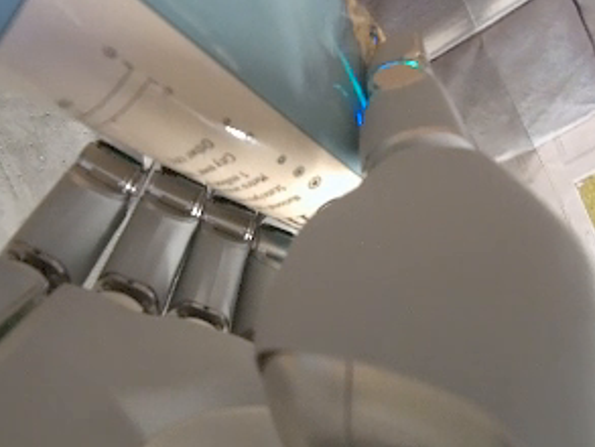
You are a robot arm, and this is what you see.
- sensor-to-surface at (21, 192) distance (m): 0.573
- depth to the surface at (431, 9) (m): 0.587
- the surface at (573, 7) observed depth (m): 0.546
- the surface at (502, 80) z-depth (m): 0.577
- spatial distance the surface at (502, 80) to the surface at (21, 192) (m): 0.633
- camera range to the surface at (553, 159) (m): 0.586
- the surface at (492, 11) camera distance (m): 0.560
